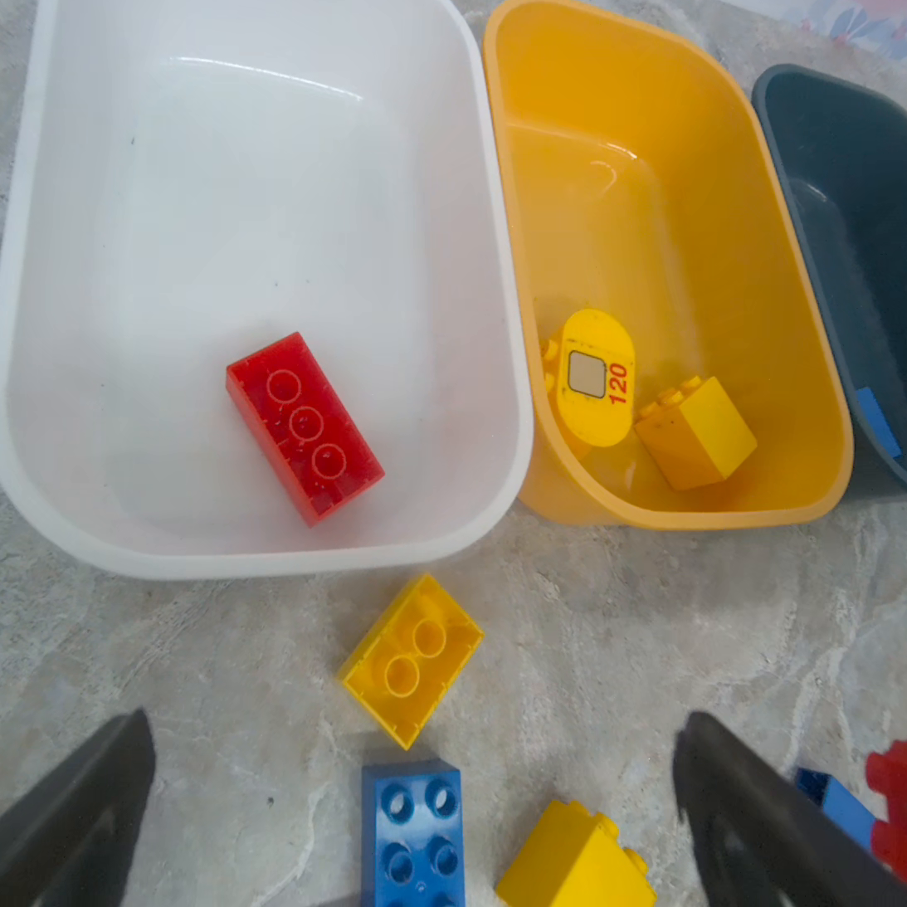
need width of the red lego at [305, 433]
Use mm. About 34mm.
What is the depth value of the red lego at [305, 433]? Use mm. I'd say 219mm.
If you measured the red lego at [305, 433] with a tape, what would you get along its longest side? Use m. It's 0.064m long.
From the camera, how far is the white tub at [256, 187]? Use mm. I'd say 260mm.
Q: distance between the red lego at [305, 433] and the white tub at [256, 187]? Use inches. About 4.6in.
